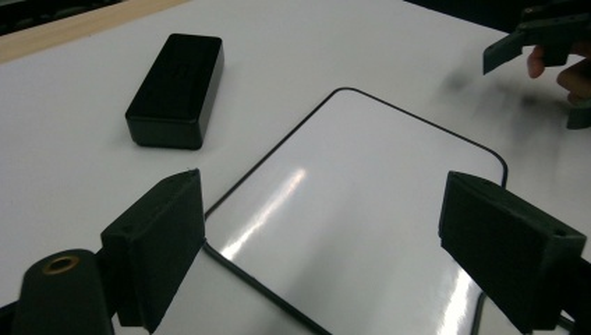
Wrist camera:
1. Can you tell how far pixel (446, 260) is from the camera? Answer in millimeters. Number only.
186
2. For this image, determine the depth of pixel (298, 14). Answer in millimeters. Number only.
404
3. What's the distance from my viewpoint to pixel (38, 120)? Answer in millimeters. Number only.
231
4. what is distance of pixel (435, 90) to the camera
Answer in millimeters. Number only.
319
5. How far away from the viewer does pixel (328, 289) sit? Answer in millimeters. Number only.
167
6. Which would the camera see as farther away: pixel (421, 184) or pixel (321, 270)?
pixel (421, 184)
